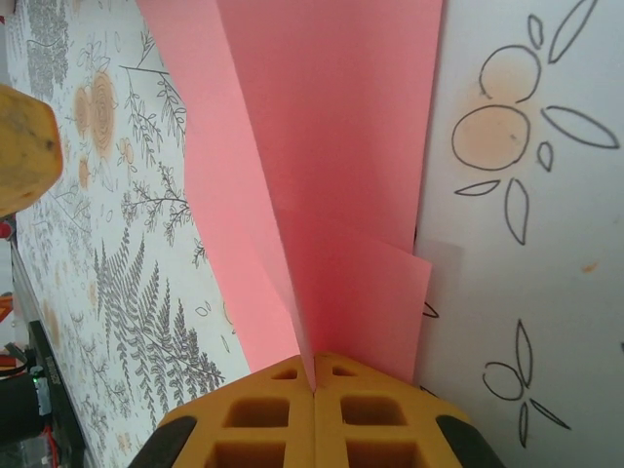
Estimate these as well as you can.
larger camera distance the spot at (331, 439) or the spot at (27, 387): The spot at (27, 387)
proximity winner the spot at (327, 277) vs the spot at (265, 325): The spot at (327, 277)
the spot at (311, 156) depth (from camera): 8.7 cm
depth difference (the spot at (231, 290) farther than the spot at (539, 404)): 6.3 cm
